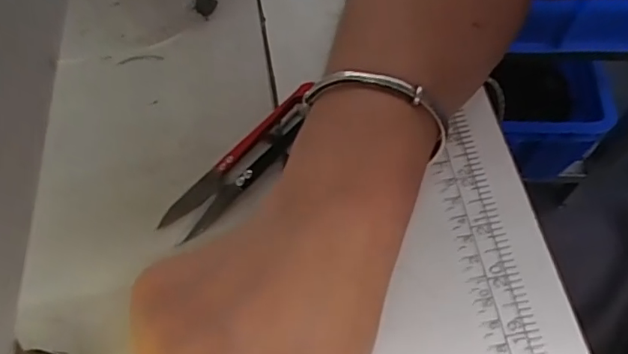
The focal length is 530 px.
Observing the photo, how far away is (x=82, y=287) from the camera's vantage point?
248mm

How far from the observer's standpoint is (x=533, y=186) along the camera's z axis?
979mm

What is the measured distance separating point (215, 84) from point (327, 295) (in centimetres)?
16.4

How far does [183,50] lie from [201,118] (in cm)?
4.9

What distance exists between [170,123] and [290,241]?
13.1cm

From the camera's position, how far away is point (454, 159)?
0.884ft

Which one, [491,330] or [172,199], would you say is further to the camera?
[172,199]

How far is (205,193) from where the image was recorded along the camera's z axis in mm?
265

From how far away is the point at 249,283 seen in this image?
0.583 feet

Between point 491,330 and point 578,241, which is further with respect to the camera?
point 578,241

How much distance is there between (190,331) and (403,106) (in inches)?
4.55

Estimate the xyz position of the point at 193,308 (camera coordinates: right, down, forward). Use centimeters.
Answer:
(-3.9, 4.3, 17.2)

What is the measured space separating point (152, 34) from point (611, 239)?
365 mm

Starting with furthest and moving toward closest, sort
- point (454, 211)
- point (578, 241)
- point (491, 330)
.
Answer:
point (578, 241) > point (454, 211) > point (491, 330)

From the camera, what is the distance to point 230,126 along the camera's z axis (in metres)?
0.288

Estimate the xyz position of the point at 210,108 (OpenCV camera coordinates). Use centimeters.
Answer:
(-5.7, -3.8, 29.3)

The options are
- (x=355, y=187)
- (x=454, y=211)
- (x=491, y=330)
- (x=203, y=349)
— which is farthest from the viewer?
(x=454, y=211)

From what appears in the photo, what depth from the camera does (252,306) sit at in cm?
17.1

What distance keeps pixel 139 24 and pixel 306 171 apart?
0.157 metres

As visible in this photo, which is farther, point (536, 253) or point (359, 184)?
point (536, 253)

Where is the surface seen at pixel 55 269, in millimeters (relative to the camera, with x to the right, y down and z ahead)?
(-121, 43, 249)

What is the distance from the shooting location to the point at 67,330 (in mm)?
240

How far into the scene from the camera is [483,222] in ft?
0.834
